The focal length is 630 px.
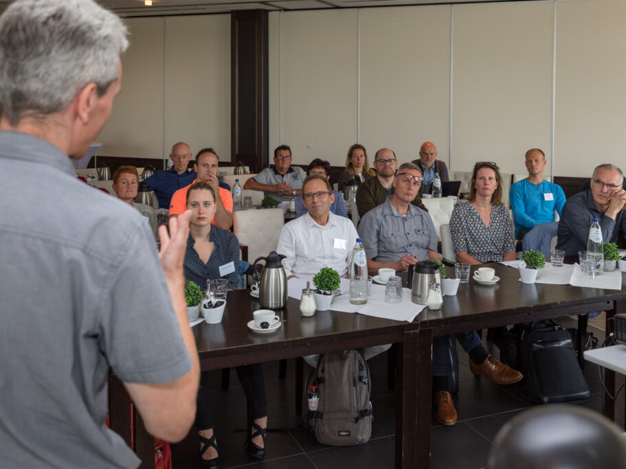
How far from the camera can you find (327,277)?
2732 millimetres

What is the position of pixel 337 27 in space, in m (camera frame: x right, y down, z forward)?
(0.35, -2.94, 8.91)

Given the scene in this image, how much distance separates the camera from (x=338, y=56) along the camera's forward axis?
29.4 feet

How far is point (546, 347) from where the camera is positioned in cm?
340

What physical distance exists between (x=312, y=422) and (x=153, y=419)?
2262 millimetres

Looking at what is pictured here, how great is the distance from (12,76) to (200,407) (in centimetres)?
221

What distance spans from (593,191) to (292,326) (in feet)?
8.47

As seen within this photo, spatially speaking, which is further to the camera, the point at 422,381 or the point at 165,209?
the point at 165,209

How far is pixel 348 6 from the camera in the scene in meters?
8.70

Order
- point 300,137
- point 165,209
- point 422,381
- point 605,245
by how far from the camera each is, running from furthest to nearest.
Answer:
point 300,137
point 165,209
point 605,245
point 422,381

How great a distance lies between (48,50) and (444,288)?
2427 millimetres

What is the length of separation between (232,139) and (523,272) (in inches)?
271

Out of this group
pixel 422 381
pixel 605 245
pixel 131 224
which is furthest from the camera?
pixel 605 245

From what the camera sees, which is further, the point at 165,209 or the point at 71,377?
the point at 165,209

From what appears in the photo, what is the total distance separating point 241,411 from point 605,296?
1951mm

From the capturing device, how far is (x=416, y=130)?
342 inches

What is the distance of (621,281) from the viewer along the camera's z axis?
330 centimetres

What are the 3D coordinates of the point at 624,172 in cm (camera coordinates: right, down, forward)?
(370, -74, 745)

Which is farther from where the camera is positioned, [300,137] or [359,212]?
[300,137]

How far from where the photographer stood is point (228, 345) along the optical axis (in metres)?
2.24

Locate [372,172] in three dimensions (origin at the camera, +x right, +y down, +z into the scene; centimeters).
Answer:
(72, -74, 755)

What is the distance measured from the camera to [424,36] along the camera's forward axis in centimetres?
845

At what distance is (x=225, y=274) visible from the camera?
333cm
